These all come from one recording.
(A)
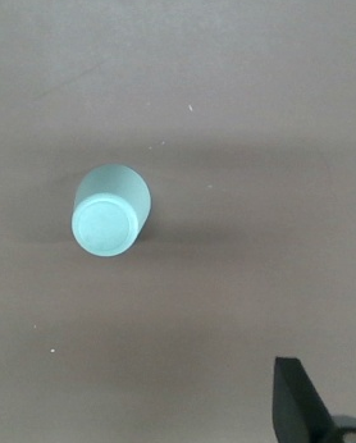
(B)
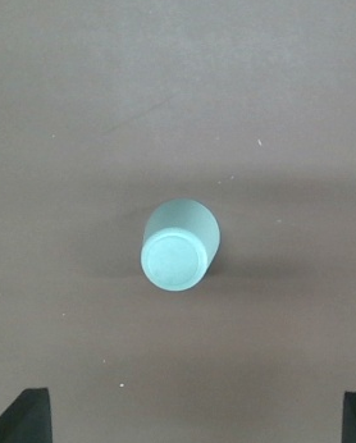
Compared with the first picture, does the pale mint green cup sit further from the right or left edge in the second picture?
Left.
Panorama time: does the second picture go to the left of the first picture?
Yes.
